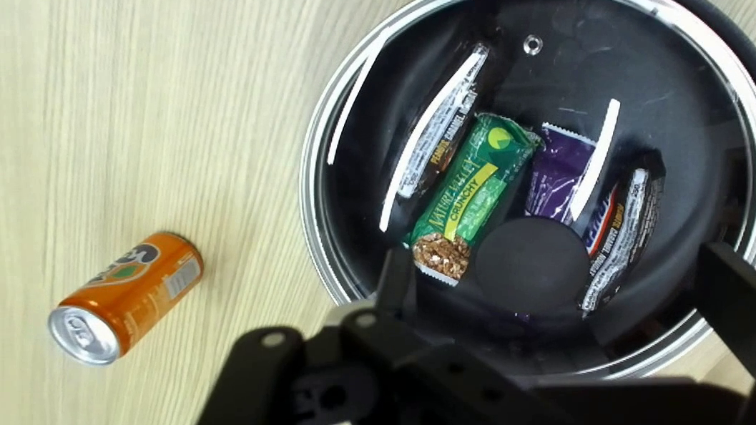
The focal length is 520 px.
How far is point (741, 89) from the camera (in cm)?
27.0
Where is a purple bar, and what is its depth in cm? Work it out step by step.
Pixel: (559, 167)
Endpoints: (531, 167), (580, 182)
Span in the image = √((580 - 531)² + (182 - 167)²) = 51 px
True span ≈ 3.3 cm
Distance from the camera = focal length × true span / span in the image = 520 × 3.3 / 51 = 33.6 cm
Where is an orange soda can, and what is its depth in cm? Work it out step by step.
Pixel: (131, 298)
Endpoints: (106, 269), (151, 328)
Span in the image = √((151 - 106)² + (328 - 269)²) = 74 px
True span ≈ 5.6 cm
Distance from the camera = focal length × true span / span in the image = 520 × 5.6 / 74 = 39.4 cm
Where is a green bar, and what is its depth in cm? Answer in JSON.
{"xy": [475, 185], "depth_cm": 34.7}
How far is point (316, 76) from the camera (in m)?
0.363
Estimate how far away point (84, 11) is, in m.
0.368
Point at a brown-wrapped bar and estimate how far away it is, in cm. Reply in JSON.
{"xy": [444, 132], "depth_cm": 33.7}
